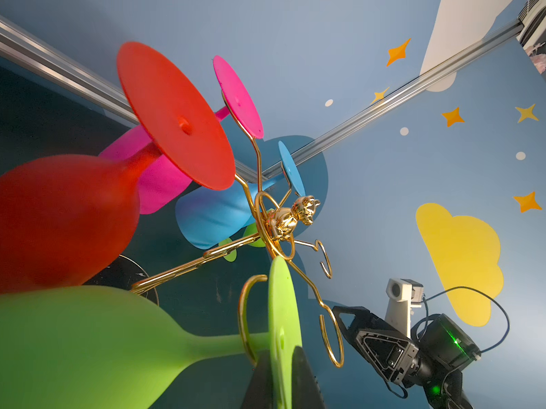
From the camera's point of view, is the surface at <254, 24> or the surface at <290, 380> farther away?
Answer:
the surface at <254, 24>
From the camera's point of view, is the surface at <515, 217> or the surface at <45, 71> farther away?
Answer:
the surface at <515, 217>
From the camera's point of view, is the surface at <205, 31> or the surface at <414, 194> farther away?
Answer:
the surface at <414, 194>
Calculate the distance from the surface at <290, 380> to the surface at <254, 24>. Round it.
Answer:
about 50 centimeters
